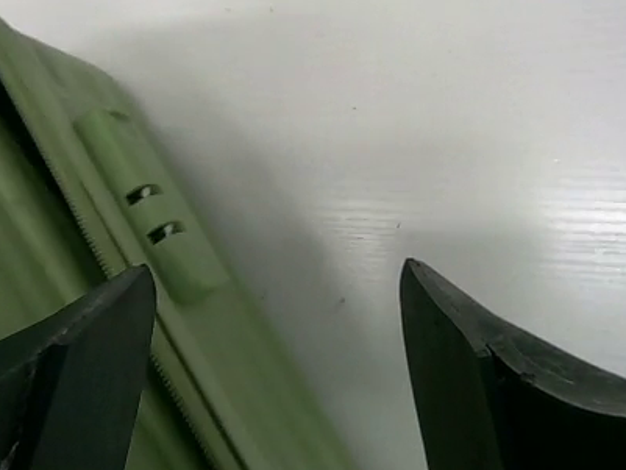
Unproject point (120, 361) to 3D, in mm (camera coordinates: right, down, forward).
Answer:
(-37, 24, 121)

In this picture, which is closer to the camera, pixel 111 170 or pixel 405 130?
pixel 111 170

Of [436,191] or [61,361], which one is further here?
[436,191]

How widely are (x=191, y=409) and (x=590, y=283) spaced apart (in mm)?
179

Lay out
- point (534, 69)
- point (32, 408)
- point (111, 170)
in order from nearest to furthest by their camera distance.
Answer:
point (32, 408), point (111, 170), point (534, 69)

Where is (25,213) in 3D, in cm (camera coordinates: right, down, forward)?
(-8.8, -0.7, 18.6)

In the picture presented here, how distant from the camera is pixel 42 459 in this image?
0.086 metres

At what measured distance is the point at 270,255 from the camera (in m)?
0.310

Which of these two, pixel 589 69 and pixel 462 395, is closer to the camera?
pixel 462 395

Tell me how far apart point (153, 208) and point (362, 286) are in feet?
0.402

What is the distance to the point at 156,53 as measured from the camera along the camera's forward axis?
33.3cm

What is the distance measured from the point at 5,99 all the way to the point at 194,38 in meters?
0.147

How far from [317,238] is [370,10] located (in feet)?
0.376

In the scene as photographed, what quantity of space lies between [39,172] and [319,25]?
0.165m

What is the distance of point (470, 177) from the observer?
0.932 feet

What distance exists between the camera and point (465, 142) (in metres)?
0.285

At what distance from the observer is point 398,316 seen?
0.953 feet

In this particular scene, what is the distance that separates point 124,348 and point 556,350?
3.12 inches

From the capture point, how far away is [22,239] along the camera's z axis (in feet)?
0.606

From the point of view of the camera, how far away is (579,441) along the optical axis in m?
0.057

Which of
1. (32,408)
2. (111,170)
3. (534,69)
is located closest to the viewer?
(32,408)

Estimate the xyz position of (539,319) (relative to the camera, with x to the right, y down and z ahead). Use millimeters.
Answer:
(98, 36, 275)

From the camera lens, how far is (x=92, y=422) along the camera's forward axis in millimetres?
106
